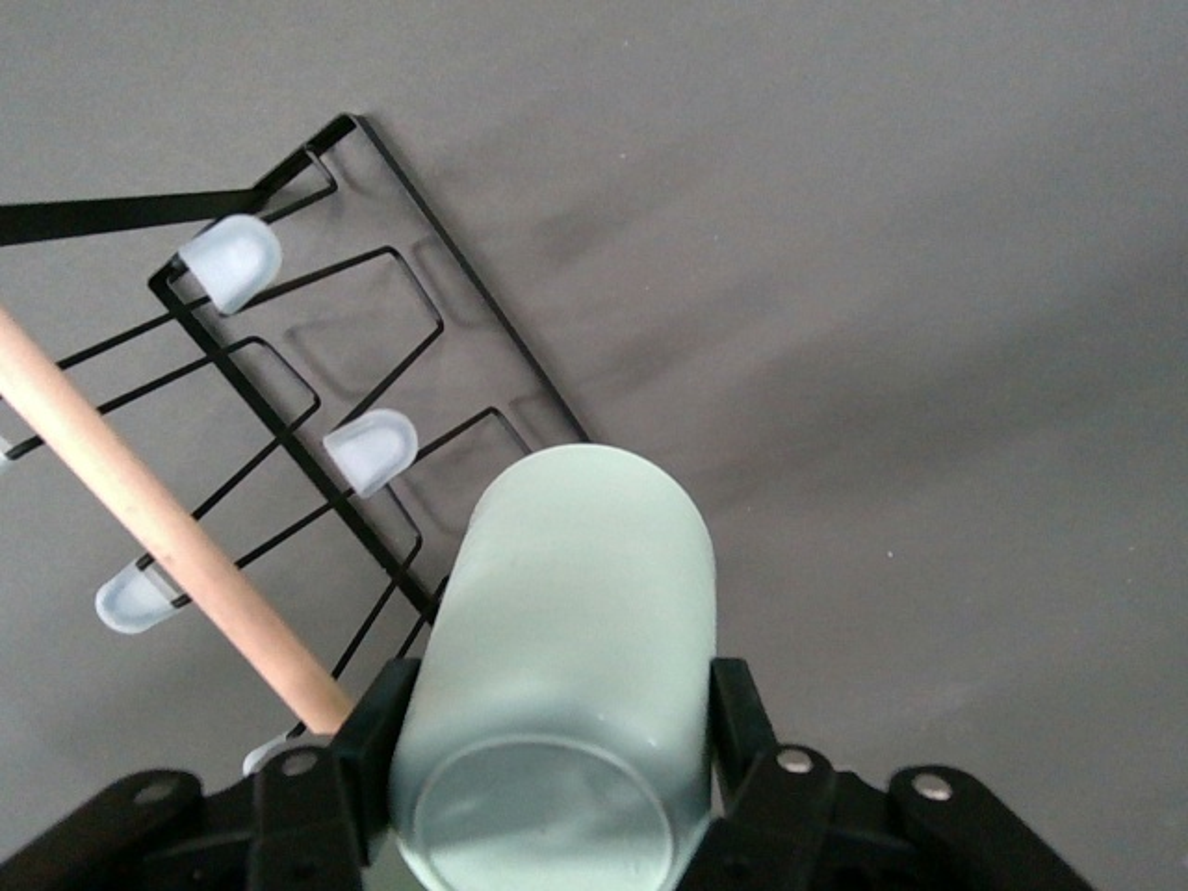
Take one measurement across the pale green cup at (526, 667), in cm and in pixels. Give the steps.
Actual size ≈ 5.5 cm
Edges: (422, 664), (708, 674)
Size in pixels = √((708 - 422)² + (674 - 664)²) = 286 px
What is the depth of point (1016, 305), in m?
0.328
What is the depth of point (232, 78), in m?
0.308
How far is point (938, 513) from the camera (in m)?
0.366
